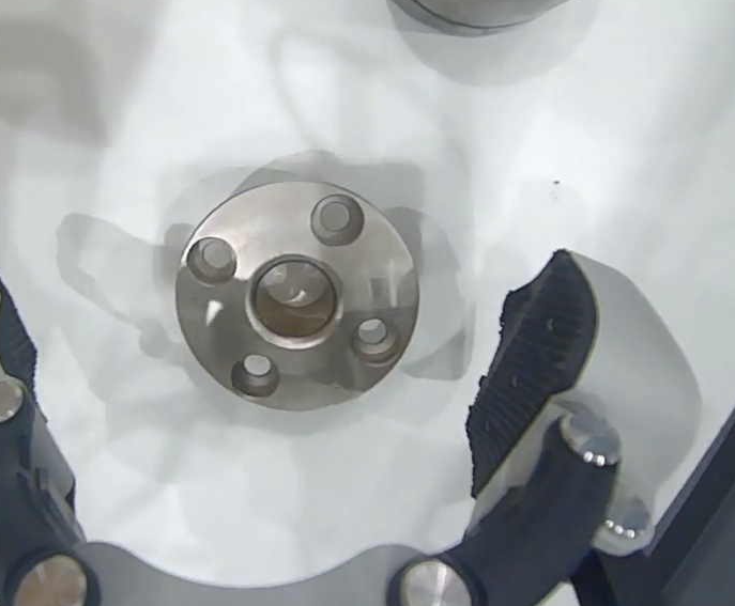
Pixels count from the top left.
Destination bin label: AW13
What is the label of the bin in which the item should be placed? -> The item should be placed in the bin labelled AW13.
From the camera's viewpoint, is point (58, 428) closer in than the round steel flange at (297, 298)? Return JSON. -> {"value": false}
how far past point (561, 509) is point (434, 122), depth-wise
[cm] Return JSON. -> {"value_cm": 5.4}
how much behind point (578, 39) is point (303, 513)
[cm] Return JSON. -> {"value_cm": 3.3}
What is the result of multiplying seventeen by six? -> Seventeen multiplied by six is 102.
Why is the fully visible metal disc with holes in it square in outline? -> The metal disc is not square; its outline is round.
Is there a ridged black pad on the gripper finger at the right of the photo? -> Yes, there is.
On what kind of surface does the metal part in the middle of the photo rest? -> A smooth white surface.
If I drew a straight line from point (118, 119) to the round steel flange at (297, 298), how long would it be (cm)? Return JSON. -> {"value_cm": 6.8}
